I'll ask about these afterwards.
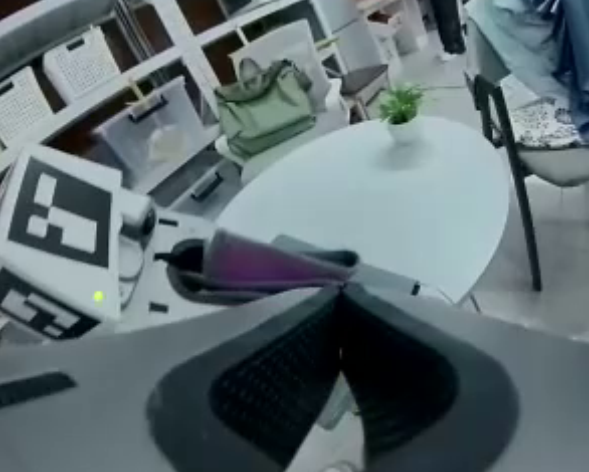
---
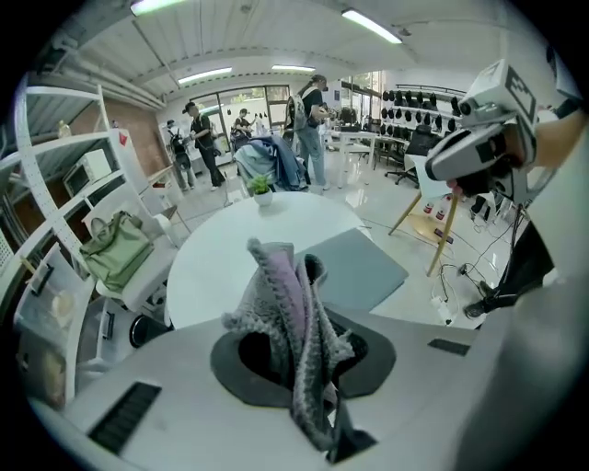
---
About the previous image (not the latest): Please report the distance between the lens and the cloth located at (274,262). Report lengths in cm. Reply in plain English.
About 21.7 centimetres from the camera.
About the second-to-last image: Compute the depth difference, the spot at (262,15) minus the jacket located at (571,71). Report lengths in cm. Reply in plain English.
About 89.0 centimetres further away.
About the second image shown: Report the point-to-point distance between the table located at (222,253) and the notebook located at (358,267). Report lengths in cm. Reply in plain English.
The distance is about 29.0 centimetres.
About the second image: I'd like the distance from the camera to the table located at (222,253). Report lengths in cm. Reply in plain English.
The camera is 30.0 centimetres from the table located at (222,253).
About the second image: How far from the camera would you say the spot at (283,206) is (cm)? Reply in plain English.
The camera is 41.8 centimetres from the spot at (283,206).
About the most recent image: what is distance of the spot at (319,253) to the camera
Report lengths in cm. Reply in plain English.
Around 25.8 centimetres.
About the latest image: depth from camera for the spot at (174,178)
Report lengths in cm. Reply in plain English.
The camera is 229.6 centimetres from the spot at (174,178).
